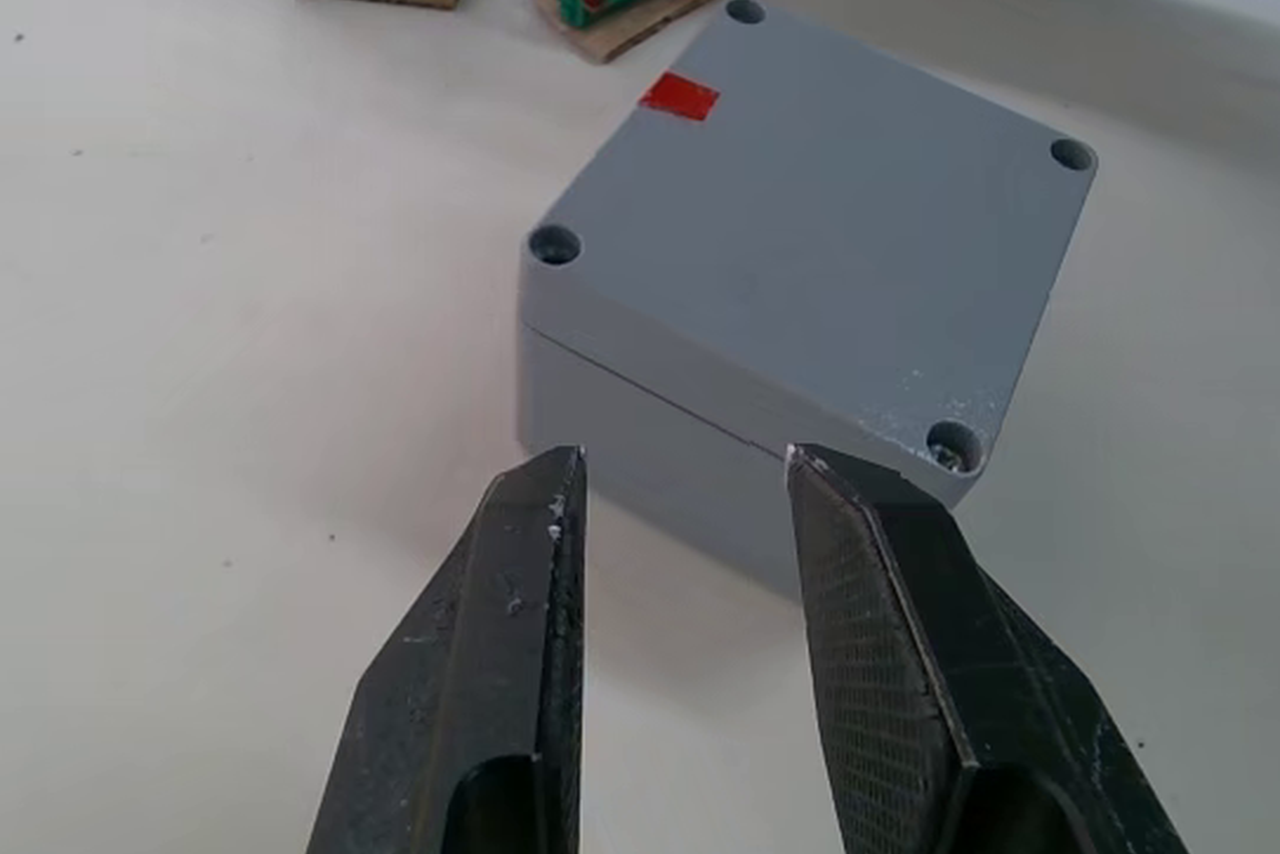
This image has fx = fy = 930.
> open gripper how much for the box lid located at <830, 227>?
0.070 m.
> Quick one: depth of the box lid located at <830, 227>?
0.140 m.
